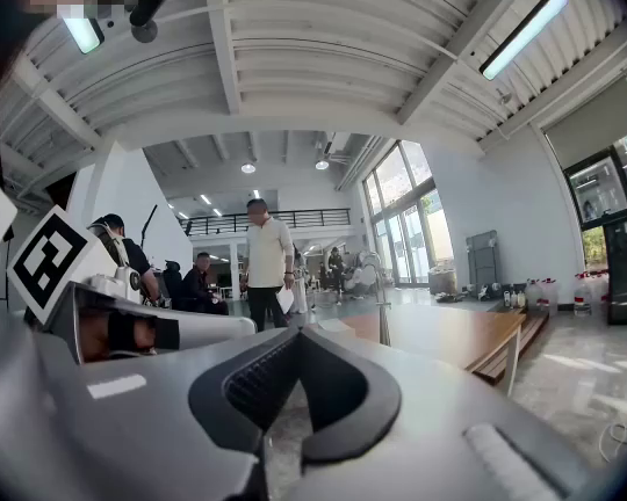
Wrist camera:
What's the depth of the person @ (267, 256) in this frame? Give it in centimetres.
165

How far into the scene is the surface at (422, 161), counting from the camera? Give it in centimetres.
411

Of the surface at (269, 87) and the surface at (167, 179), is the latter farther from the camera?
yes

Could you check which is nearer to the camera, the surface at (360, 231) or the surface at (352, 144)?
surface at (352, 144)

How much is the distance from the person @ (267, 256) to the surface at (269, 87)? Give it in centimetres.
173

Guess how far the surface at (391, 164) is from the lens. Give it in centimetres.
539

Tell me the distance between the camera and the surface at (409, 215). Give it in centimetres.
502

